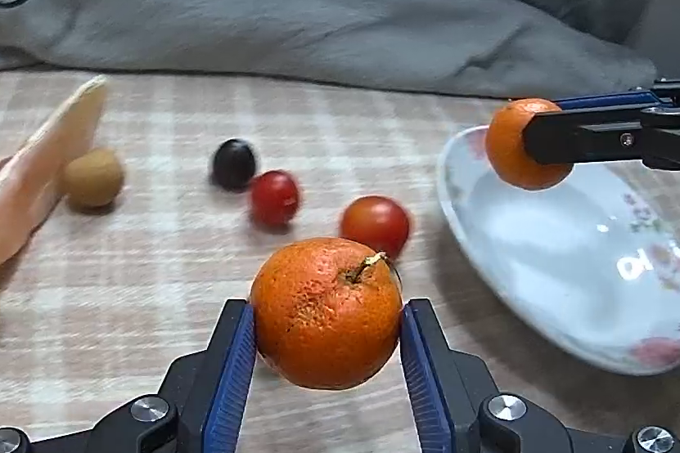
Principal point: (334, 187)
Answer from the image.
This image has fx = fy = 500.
Can you work out the 3D position of the stemmed mandarin relative to the camera? Please use x right, y down, z forward and give the numbers in centimeters. (0.0, 3.0, 11.3)
Identify the pale pink slice and give its position relative to the camera as x, y, z in centimeters, using the axes x right, y down, z forward. (-11.9, 0.0, 17.8)
